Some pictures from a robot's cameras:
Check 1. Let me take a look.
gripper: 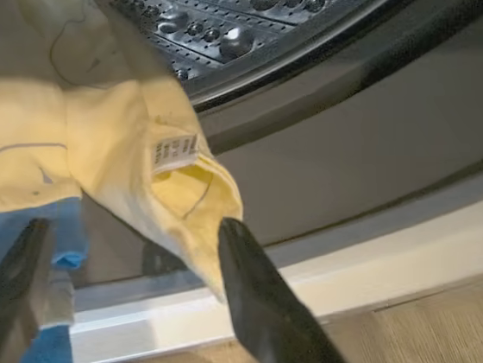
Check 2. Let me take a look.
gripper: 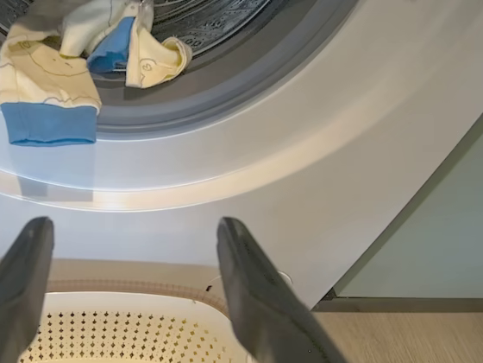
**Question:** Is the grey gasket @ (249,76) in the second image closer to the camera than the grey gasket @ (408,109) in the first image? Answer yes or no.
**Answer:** no

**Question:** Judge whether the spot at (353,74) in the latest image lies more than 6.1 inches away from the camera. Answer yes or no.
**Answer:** yes

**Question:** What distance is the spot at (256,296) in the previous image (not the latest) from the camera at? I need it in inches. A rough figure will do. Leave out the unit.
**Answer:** 3

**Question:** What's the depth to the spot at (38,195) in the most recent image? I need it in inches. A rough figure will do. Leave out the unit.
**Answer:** 14

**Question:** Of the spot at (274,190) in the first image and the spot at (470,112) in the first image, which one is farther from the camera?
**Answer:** spot at (274,190) in the first image

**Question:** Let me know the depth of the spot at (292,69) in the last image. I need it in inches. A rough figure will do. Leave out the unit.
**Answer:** 13

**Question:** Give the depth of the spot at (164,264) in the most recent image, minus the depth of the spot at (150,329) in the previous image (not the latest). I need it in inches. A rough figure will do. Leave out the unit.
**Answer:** 9

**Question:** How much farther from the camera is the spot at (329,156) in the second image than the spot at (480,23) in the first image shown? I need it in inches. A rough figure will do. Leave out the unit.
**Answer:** 10

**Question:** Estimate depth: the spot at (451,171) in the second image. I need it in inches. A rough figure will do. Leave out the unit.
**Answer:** 17

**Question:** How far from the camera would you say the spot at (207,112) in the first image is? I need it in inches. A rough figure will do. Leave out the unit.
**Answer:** 8

